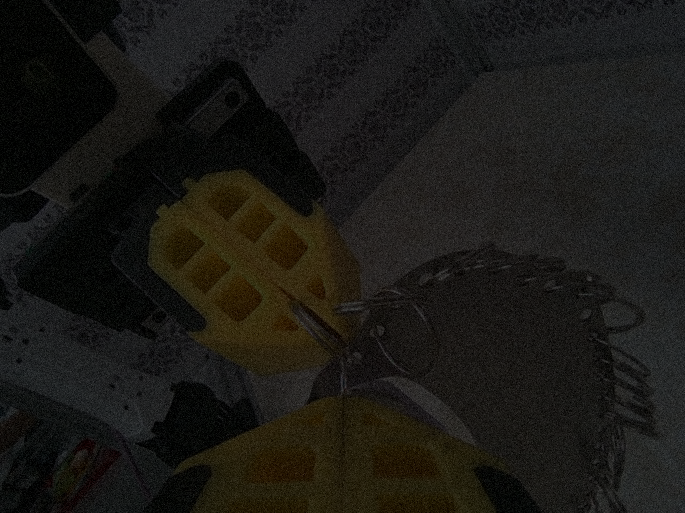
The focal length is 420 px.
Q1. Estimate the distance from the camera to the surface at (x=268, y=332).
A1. 11.0 cm

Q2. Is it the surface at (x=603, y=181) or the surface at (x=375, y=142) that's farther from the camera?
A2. the surface at (x=375, y=142)

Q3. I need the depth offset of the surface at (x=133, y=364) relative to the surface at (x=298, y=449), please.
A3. 71.5 cm

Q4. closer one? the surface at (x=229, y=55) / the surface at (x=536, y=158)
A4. the surface at (x=536, y=158)

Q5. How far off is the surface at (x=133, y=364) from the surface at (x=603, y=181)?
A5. 80.8 cm

